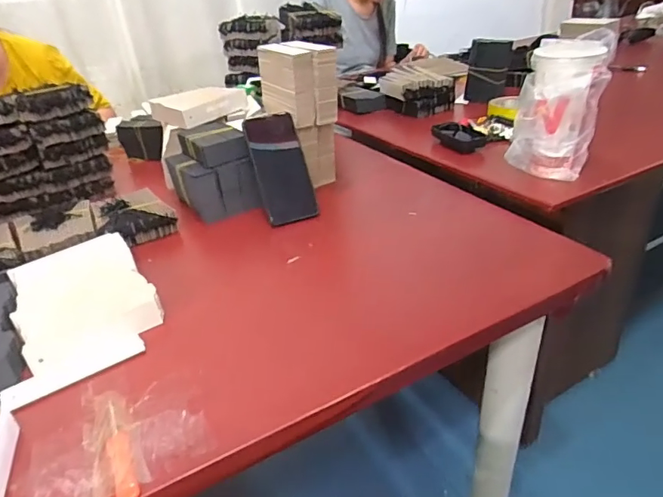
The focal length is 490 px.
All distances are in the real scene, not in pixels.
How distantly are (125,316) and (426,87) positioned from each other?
2.451ft

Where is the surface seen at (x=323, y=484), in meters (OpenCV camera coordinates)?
(-0.018, 0.538, 1.112)

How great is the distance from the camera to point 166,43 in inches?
74.05

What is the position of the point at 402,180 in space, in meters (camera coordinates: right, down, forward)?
(0.131, -0.124, 0.896)

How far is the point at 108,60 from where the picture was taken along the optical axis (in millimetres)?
1821

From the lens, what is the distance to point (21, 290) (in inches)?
21.92

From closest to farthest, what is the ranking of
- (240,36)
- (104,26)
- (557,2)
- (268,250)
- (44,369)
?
1. (44,369)
2. (268,250)
3. (240,36)
4. (104,26)
5. (557,2)

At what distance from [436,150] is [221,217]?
1.322 feet

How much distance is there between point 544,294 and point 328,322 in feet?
0.794

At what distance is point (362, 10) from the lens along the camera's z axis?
1.643m

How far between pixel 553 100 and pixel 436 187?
25.5 centimetres

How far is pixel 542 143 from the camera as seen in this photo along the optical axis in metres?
0.675

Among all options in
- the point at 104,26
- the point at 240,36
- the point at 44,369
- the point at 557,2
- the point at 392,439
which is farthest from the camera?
the point at 557,2

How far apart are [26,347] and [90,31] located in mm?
1625

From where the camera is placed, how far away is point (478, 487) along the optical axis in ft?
2.568

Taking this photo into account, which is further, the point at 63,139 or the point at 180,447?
the point at 63,139

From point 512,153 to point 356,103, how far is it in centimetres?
43.4

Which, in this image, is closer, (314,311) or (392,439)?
(314,311)

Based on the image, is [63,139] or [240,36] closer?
[63,139]

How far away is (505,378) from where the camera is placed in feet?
2.164

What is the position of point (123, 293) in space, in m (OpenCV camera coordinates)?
(-0.227, 0.049, 0.533)

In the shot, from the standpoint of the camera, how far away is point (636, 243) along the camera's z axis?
3.604 feet

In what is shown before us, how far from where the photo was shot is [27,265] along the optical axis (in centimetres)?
60.7
